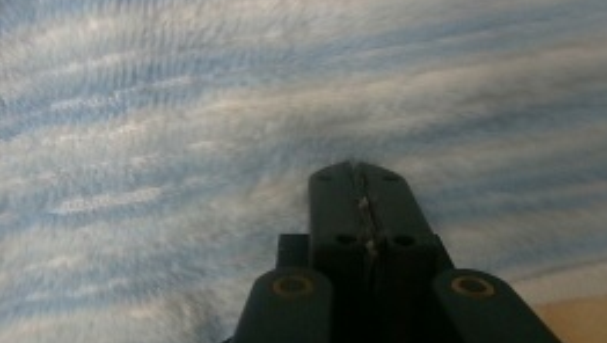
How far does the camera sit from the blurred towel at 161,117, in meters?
0.121 m
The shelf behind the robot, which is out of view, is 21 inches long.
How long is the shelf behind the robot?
21 inches
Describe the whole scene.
A dark gripper reaches up from the bottom of the view over a soft, fuzzy cloth with blue and whitish stripes. The picture is dim and somewhat blurry. A bit of a tan surface shows at the lower right corner.
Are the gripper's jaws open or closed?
Closed, or very nearly
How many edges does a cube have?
12 edges
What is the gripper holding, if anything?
Nothing that can be seen
